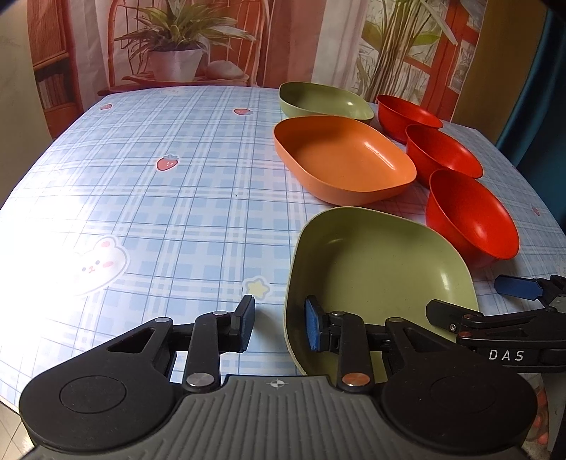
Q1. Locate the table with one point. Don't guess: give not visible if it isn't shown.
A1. (159, 198)

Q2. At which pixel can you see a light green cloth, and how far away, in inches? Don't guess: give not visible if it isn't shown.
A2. not visible

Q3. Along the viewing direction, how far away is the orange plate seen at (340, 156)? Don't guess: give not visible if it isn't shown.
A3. Close to 11.4 inches.

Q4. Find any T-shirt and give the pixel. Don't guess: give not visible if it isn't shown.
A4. not visible

